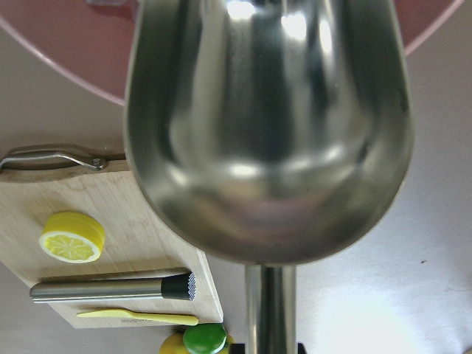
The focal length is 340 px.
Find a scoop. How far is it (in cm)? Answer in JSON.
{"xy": [269, 134], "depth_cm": 11.4}
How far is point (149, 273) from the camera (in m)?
0.42
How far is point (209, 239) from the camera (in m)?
0.11
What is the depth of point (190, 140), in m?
0.11
